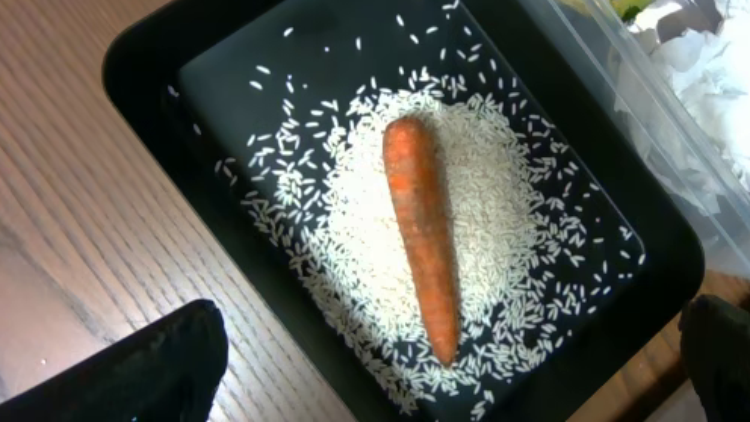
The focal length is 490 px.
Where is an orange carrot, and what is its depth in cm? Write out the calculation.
Position in the image: (422, 233)
Edge pixels: (402, 117), (454, 361)
Size in the image = √((454 − 402)² + (361 − 117)²) = 249 px
Actual size ≈ 13.0 cm
Depth = focal length × actual size ÷ size in the image = 490 × 13.0 ÷ 249 = 25.6 cm
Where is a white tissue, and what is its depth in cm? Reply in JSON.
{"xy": [734, 82], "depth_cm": 28.0}
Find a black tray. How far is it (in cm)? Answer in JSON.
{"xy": [142, 74], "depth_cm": 24.0}
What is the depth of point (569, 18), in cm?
22.5
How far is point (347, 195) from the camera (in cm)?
26.6
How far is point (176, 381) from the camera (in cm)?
8.1
